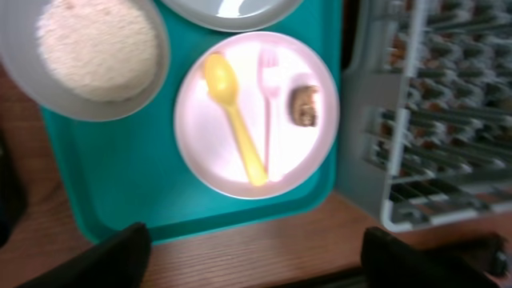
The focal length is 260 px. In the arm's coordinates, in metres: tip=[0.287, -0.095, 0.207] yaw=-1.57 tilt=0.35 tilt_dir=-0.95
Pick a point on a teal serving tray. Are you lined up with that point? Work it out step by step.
Teal serving tray: at (132, 184)
Spot straight below the gripper: (202, 128)
Gap right in the picture ≈ -0.079 m
Gap up in the picture ≈ -0.061 m
Picture right, in the arm's axes = (cos(yaw), sin(yaw)) = (cos(-1.57), sin(-1.57)) = (0.001, -1.000)
Picture up, in the arm's axes = (-sin(yaw), cos(yaw)) = (1.000, 0.001)
Move = gap right × picture right + gap up × picture up = -0.079 × (0.001, -1.000) + (-0.061) × (1.000, 0.001) = (-0.061, 0.079) m
Target = tip + move = (0.287, -0.095) + (-0.061, 0.079) = (0.226, -0.016) m
Distance to move = √((-0.061)² + 0.079²) = 0.100 m
Lined up (within 0.02 m)? 0.100 ≥ 0.02, so no
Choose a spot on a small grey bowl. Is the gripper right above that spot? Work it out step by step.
Small grey bowl: at (43, 88)
Spot straight below the gripper: (202, 128)
Gap right in the picture ≈ -0.131 m
Gap up in the picture ≈ 0.046 m
Picture right, in the arm's axes = (cos(yaw), sin(yaw)) = (cos(-1.57), sin(-1.57)) = (0.001, -1.000)
Picture up, in the arm's axes = (-sin(yaw), cos(yaw)) = (1.000, 0.001)
Move = gap right × picture right + gap up × picture up = -0.131 × (0.001, -1.000) + 0.046 × (1.000, 0.001) = (0.046, 0.131) m
Target = tip + move = (0.287, -0.095) + (0.046, 0.131) = (0.333, 0.036) m
Distance to move = √(0.046² + 0.131²) = 0.139 m
Lined up (within 0.02 m)? 0.139 ≥ 0.02, so no
